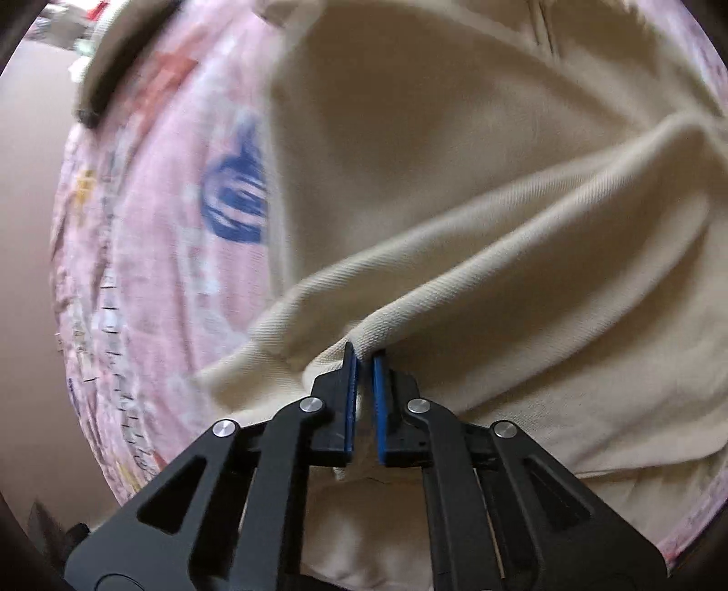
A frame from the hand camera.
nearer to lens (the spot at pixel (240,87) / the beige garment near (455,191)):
the beige garment near (455,191)
